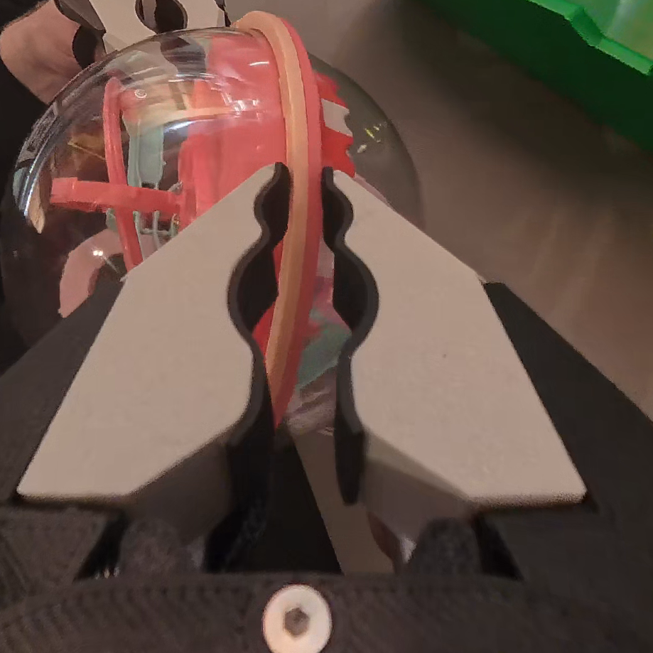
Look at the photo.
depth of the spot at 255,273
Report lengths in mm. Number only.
101
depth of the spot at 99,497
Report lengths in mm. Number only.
66
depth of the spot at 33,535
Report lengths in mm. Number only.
63
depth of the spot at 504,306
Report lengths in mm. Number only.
92
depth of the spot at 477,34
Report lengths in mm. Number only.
283
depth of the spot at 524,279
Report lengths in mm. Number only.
243
